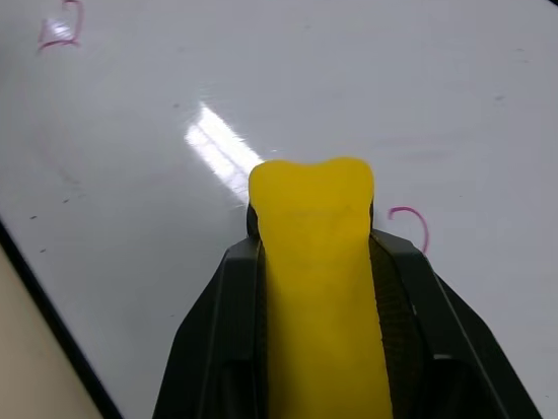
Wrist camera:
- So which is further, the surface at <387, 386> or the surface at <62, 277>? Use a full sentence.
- Of the surface at <387, 386> and the surface at <62, 277>, the one farther from the camera is the surface at <62, 277>.
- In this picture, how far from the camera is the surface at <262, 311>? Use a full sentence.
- The estimated depth of the surface at <262, 311> from the camera is 7.4 cm.
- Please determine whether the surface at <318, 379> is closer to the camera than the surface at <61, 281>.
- Yes.
